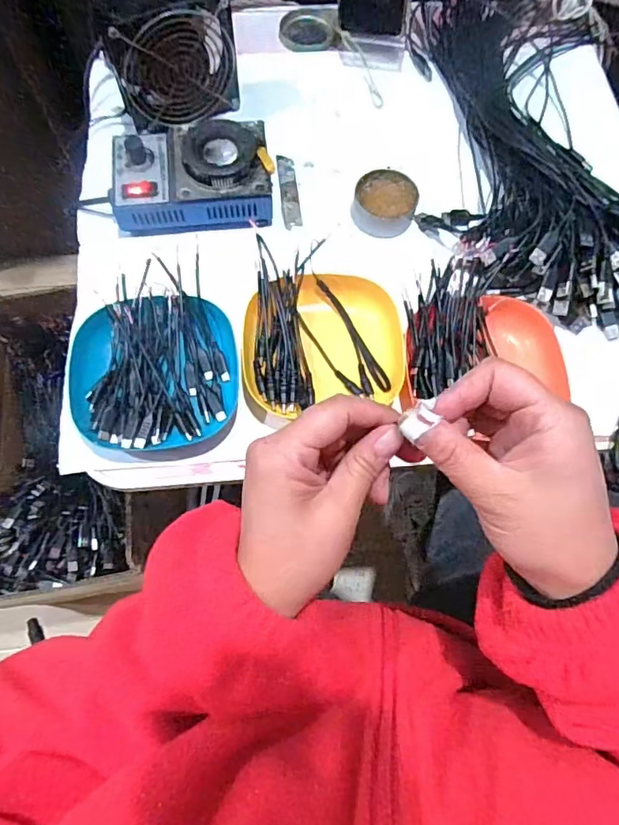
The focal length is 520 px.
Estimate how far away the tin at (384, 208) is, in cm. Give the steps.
Endpoints: (384, 169), (384, 238)
True size ≈ 7.0 cm
Apparent size = 238 - 169 = 69 px
Depth = focal length · true size / apparent size = 520 · 7.0 / 69 = 52.8 cm
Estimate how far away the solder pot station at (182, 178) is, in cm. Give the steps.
Endpoints: (111, 179), (271, 179)
True size ≈ 15.7 cm
Apparent size = 271 - 111 = 160 px
Depth = focal length · true size / apparent size = 520 · 15.7 / 160 = 51.0 cm
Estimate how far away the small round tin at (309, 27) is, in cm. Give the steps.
Endpoints: (278, 30), (338, 30)
True size ≈ 7.2 cm
Apparent size = 338 - 278 = 60 px
Depth = focal length · true size / apparent size = 520 · 7.2 / 60 = 62.4 cm
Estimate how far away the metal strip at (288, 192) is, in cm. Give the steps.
Endpoints: (281, 155), (291, 229)
True size ≈ 7.8 cm
Apparent size = √((291 - 281)² + (229 - 155)²) = 75 px
Depth = focal length · true size / apparent size = 520 · 7.8 / 75 = 54.1 cm
